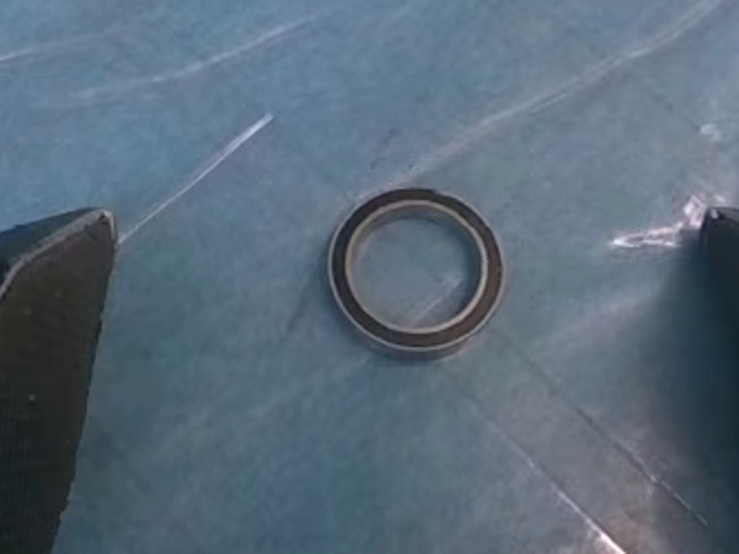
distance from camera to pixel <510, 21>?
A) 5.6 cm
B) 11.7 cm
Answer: B) 11.7 cm
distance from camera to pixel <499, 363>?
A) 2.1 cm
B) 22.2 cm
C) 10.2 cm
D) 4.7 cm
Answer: C) 10.2 cm
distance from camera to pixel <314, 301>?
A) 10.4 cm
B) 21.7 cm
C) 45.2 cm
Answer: A) 10.4 cm
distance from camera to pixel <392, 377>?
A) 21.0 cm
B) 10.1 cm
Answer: B) 10.1 cm
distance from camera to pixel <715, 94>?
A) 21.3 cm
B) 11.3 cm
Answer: B) 11.3 cm
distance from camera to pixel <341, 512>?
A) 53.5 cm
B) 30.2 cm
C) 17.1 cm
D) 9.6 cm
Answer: D) 9.6 cm
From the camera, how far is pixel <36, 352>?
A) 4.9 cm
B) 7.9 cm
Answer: B) 7.9 cm
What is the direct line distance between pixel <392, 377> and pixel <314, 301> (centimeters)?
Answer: 1.3 cm
